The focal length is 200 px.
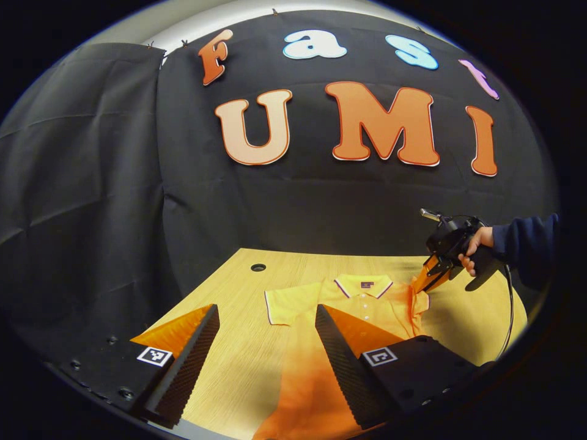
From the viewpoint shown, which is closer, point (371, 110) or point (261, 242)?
point (371, 110)

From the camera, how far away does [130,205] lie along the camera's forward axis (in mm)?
542

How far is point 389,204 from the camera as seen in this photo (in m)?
0.64

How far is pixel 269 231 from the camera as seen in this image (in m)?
0.80

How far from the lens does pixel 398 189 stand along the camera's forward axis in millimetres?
611

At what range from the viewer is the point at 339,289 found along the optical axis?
1.726 ft

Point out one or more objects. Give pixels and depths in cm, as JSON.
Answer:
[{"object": "shirt", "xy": [317, 366], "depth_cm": 26.9}]

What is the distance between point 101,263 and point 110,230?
0.14 metres

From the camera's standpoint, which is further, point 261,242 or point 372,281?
point 261,242

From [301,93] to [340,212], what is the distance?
1.650ft

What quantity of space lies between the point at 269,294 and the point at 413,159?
658mm

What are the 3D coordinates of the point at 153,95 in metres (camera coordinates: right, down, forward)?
(-0.618, -0.686, 0.551)

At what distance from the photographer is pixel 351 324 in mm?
114

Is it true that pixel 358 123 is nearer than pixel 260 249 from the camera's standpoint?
Yes

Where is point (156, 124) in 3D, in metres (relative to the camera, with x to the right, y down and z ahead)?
(-0.590, -0.501, 0.613)

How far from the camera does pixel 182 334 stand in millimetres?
86

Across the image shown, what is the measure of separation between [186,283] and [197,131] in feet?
2.62

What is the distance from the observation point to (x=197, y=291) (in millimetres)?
509
